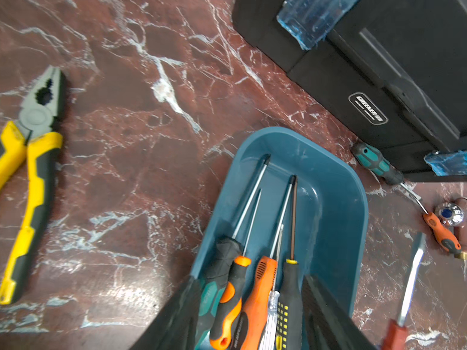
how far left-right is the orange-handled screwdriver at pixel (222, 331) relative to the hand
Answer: I'd say 26 millimetres left.
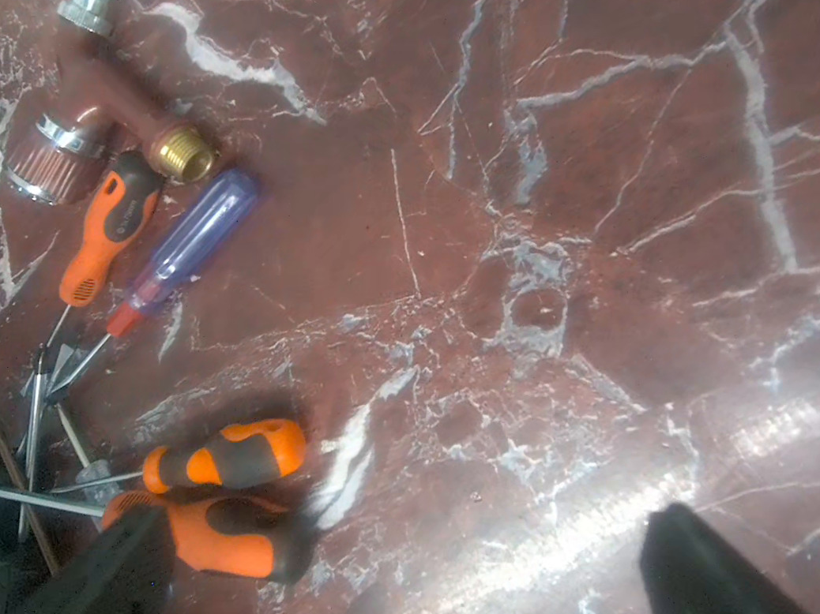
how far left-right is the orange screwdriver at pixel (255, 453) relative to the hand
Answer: I'd say 65 millimetres left.
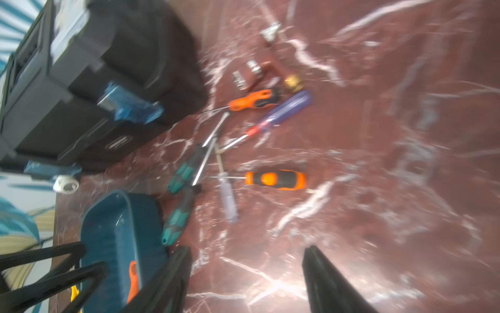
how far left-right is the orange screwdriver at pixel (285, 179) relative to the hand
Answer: I'd say 50 millimetres right.
